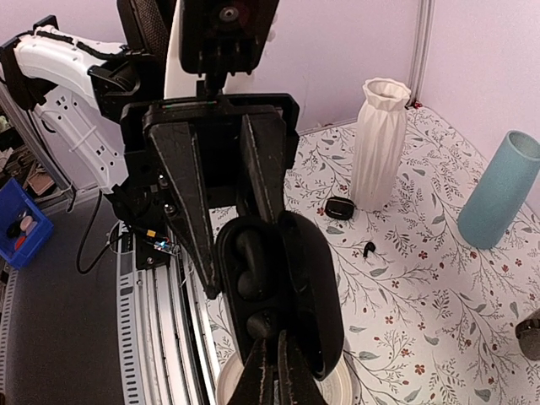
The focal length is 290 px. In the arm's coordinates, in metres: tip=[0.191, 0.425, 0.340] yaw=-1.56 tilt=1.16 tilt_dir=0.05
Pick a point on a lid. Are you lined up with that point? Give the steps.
Lid: at (336, 387)
Where the gripper would land if lowered straight down: (302, 393)
Error right in the picture ≈ 0.047 m
Error up in the picture ≈ 0.002 m
Picture right, in the arm's axes = (cos(yaw), sin(yaw)) = (cos(-1.56), sin(-1.56)) = (0.011, -1.000)
Picture up, in the arm's axes = (-sin(yaw), cos(yaw)) = (1.000, 0.011)
Move = error right × picture right + error up × picture up = 0.047 × (0.011, -1.000) + 0.002 × (1.000, 0.011) = (0.003, -0.047) m
Target = tip + move = (0.191, 0.425) + (0.003, -0.047) = (0.194, 0.378) m
Length of the move = √(0.003² + (-0.047)²) = 0.047 m
Lined up (within 0.02 m)? 0.047 ≥ 0.02, so no
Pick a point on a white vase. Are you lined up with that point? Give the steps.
White vase: at (381, 126)
Where the gripper would land if lowered straight down: (302, 393)
Error right in the picture ≈ 0.146 m
Error up in the picture ≈ 0.304 m
Picture right, in the arm's axes = (cos(yaw), sin(yaw)) = (cos(-1.56), sin(-1.56)) = (0.011, -1.000)
Picture up, in the arm's axes = (-sin(yaw), cos(yaw)) = (1.000, 0.011)
Move = error right × picture right + error up × picture up = 0.146 × (0.011, -1.000) + 0.304 × (1.000, 0.011) = (0.306, -0.143) m
Target = tip + move = (0.191, 0.425) + (0.306, -0.143) = (0.497, 0.282) m
Length of the move = √(0.306² + (-0.143)²) = 0.338 m
Lined up (within 0.02 m)? 0.338 ≥ 0.02, so no
